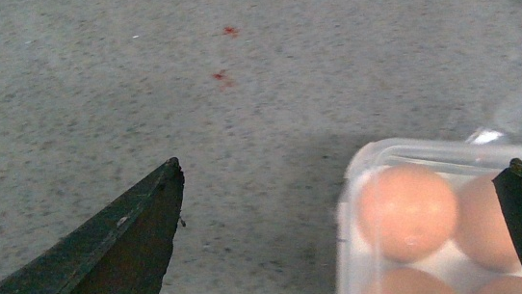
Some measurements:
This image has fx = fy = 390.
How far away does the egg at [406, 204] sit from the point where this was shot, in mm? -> 151 mm
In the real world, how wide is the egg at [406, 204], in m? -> 0.04 m
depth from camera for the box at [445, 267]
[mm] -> 155 mm
